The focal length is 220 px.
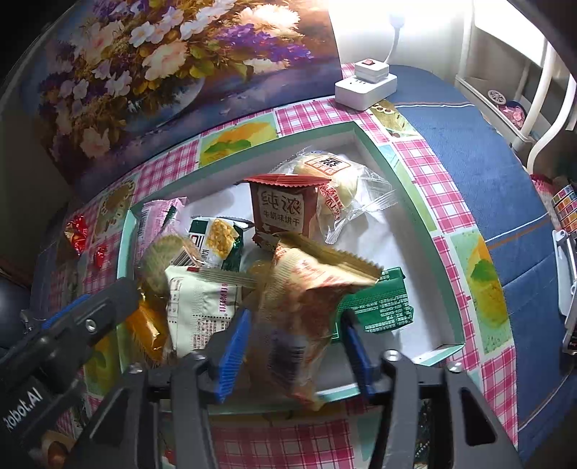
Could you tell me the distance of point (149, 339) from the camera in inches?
5.07

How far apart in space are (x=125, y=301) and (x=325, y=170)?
0.151 metres

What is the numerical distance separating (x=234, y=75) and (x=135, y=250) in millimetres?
267

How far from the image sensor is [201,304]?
13.2cm

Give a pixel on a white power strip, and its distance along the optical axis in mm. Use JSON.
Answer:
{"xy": [364, 87], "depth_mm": 224}

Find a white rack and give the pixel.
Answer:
(534, 90)

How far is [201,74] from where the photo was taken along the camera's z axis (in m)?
0.219

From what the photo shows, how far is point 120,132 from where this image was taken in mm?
252

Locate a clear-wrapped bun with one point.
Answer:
(343, 180)

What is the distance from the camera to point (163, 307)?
0.148m

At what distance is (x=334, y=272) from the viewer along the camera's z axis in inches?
4.20

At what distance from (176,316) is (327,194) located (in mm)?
126

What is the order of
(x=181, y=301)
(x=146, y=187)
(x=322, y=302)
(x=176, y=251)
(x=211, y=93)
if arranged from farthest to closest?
1. (x=146, y=187)
2. (x=211, y=93)
3. (x=176, y=251)
4. (x=181, y=301)
5. (x=322, y=302)

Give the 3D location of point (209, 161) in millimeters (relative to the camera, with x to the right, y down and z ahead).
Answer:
(-109, -123, 261)

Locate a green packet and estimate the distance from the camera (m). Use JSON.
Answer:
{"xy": [382, 303], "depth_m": 0.134}

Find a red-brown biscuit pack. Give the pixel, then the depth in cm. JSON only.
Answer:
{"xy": [281, 209], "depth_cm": 14.0}

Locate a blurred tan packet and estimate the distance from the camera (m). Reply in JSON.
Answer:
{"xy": [307, 299], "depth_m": 0.102}

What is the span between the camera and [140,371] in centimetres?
6.2

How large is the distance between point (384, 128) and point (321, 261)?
21.9 cm

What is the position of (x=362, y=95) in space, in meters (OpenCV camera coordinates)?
(0.091, -0.205, 0.222)

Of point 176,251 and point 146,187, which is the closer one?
point 176,251

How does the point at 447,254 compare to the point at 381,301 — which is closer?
the point at 381,301

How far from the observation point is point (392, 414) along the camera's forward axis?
0.046m
